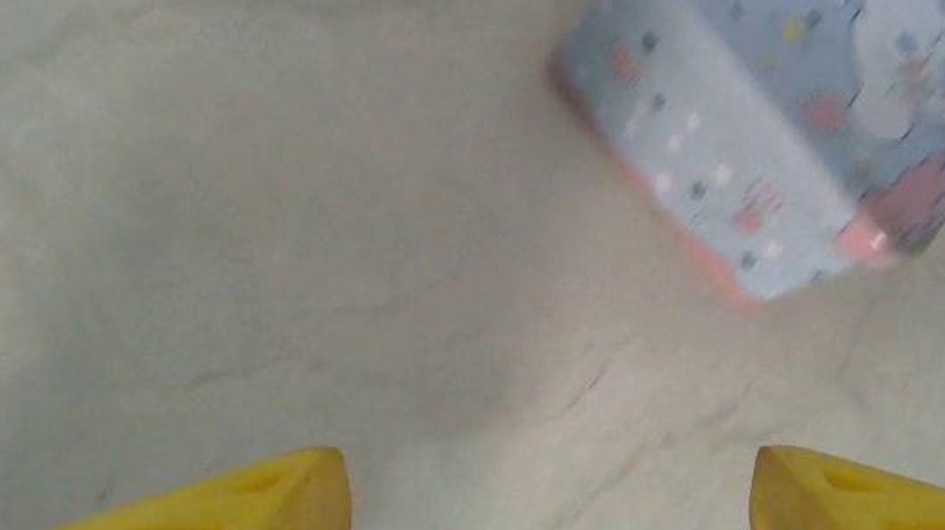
Q1. What side-to-side motion aligns the claw with the blue tin at (804, 78)? (Unit: m)
A1. 0.076 m right

Q2. What is the depth gap between the gripper fingertips and the blue tin at (804, 78), along the approach direction only? (Unit: m)
A2. 0.135 m

